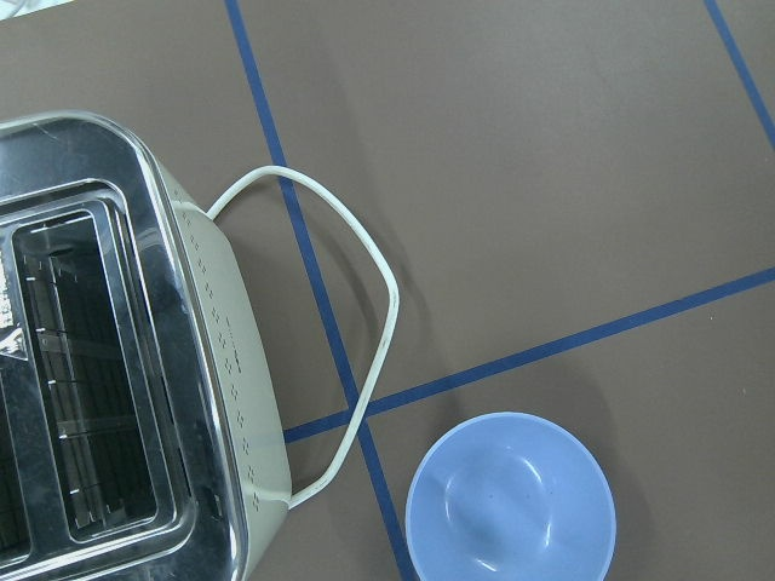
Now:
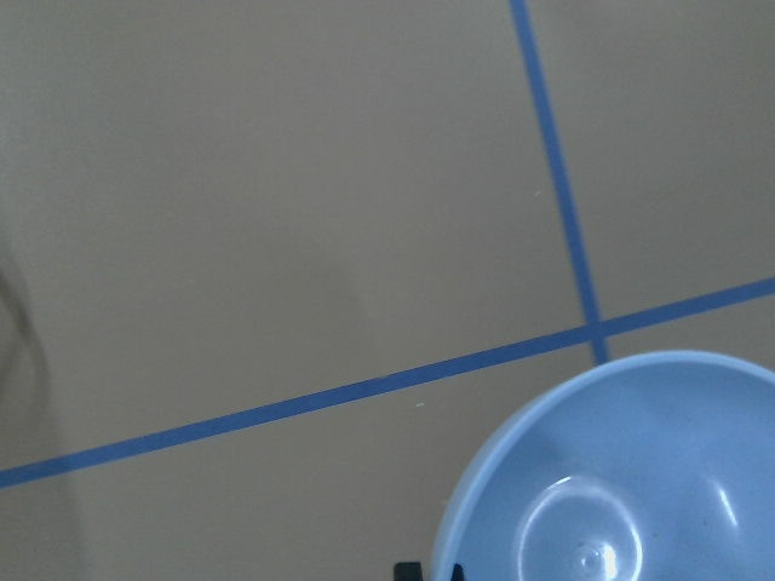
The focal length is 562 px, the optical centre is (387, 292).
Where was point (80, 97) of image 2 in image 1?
[446, 103]
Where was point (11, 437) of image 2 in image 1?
[431, 361]
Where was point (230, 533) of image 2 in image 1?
[614, 419]
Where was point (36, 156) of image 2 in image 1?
[420, 149]
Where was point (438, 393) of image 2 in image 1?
[751, 294]
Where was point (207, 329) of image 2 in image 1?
[568, 263]
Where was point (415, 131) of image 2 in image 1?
[693, 103]
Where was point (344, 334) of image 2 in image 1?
[671, 256]
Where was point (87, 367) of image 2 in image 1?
[482, 300]
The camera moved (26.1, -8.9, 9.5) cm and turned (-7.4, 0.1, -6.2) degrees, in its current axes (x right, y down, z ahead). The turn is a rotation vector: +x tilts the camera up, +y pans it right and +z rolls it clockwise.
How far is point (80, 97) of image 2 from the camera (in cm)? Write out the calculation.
Same point in image 1: (446, 103)
Lens distortion: small
Without the rotation = (446, 103) rotated by (7.4, -0.1, 6.2) degrees = (473, 26)
Disparity in x = 473 - 80 = 393 px
Pixels from centre = 473 - 387 = 86 px
Depth = (focal length · move right - pixels from centre · move ahead) / disparity = (562 · 26.1 - 86 · 9.5) / 393 = (14668.2 - 817) / 393 = 13851.2 / 393 = 35.2 cm
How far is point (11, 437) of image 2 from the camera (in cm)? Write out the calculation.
Same point in image 1: (431, 361)
Lens distortion: small
Without the rotation = (431, 361) rotated by (7.4, -0.1, 6.2) degrees = (426, 292)
Disparity in x = 426 - 11 = 415 px
Pixels from centre = 426 - 387 = 39 px
Depth = (focal length · move right - pixels from centre · move ahead) / disparity = (562 · 26.1 - 39 · 9.5) / 415 = (14668.2 - 370.5) / 415 = 14297.7 / 415 = 34.5 cm
